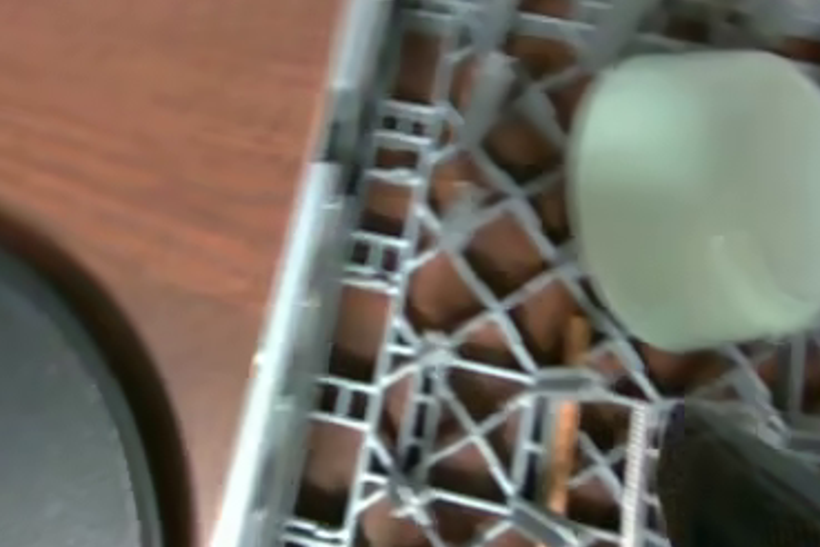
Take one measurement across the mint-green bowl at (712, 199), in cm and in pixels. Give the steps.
Actual size ≈ 10.3 cm
Opposite edges: (705, 53), (722, 344)
Size in pixels = sqrt((722 - 705)^2 + (344 - 53)^2) = 291 px
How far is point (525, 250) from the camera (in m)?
0.34
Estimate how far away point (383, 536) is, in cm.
31.4
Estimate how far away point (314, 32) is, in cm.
37.9
